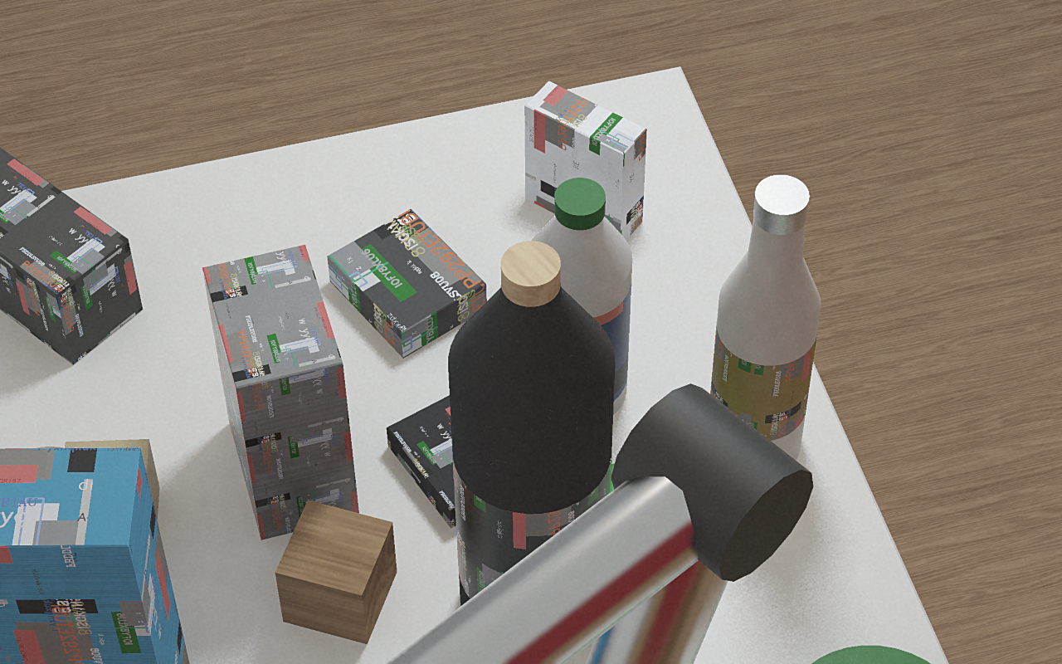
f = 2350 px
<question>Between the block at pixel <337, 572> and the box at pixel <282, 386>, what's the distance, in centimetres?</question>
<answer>12 cm</answer>
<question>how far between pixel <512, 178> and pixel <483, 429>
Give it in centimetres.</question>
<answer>44 cm</answer>
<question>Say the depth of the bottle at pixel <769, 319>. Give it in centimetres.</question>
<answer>135 cm</answer>
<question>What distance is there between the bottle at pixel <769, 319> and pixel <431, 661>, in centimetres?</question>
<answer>48 cm</answer>
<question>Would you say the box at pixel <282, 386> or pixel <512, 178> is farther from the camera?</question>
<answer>Pixel <512, 178></answer>
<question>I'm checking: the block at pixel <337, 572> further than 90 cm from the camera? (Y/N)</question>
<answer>Y</answer>
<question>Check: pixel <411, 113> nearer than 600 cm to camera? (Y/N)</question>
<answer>Y</answer>
